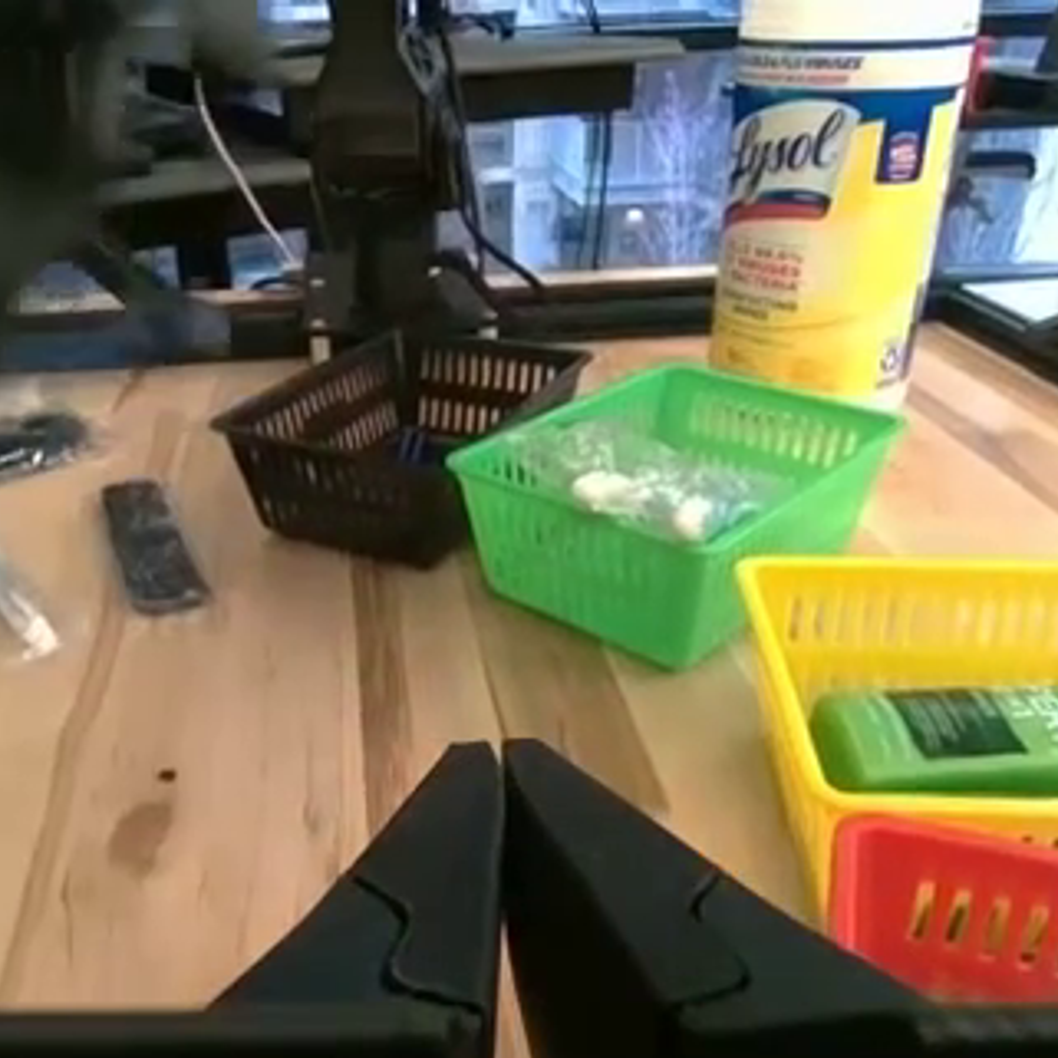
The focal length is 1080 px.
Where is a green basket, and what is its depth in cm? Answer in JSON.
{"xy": [641, 588], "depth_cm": 35.3}
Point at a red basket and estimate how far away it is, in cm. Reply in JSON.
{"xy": [993, 921], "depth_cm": 21.7}
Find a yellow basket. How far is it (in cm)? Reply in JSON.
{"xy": [891, 621], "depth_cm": 31.7}
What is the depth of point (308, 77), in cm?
62.7
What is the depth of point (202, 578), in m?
0.439
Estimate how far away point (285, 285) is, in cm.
81.7
